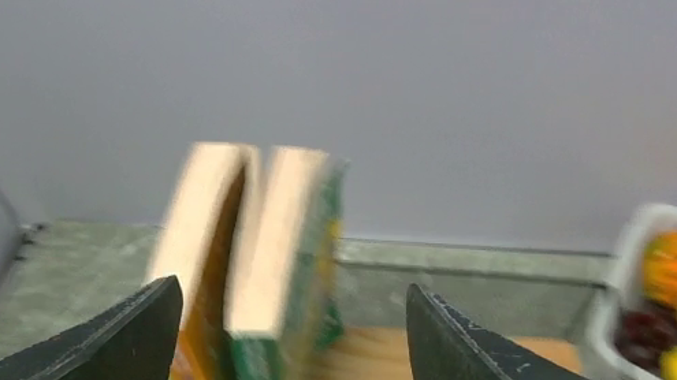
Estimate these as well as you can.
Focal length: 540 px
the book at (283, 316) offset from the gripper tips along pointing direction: 2 in
